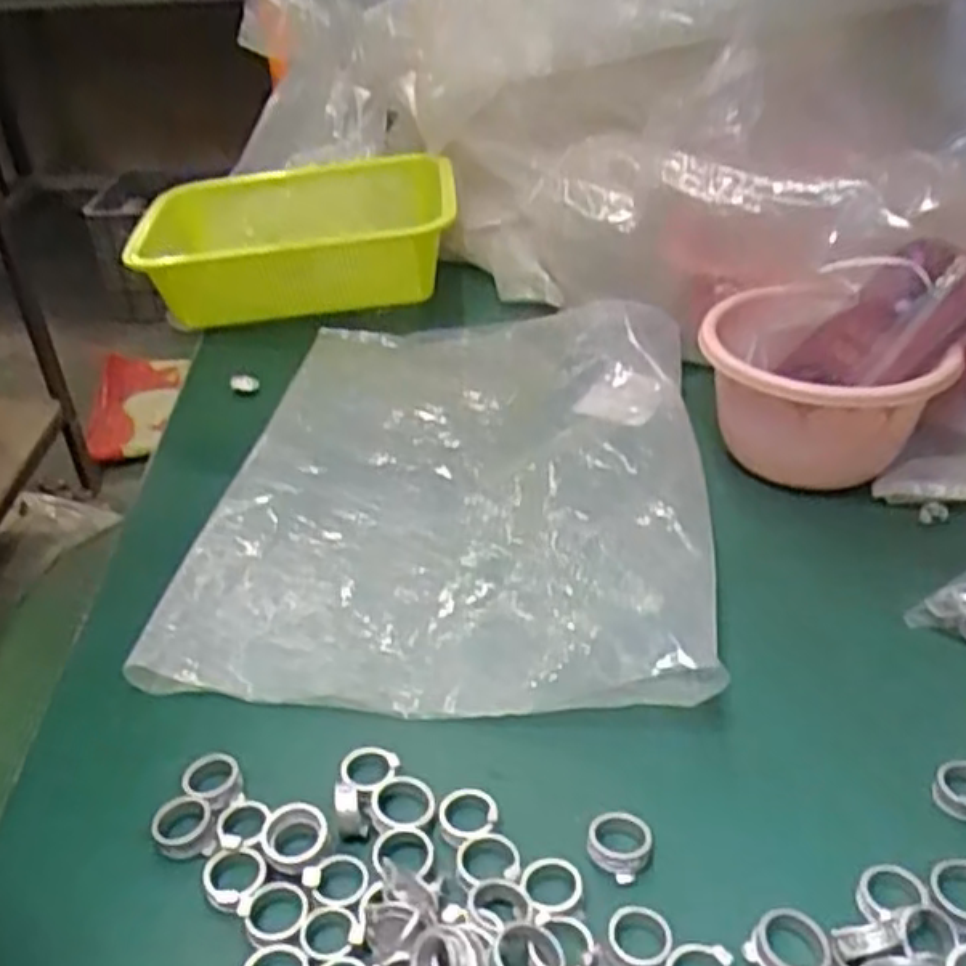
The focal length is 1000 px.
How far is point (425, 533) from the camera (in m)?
0.609
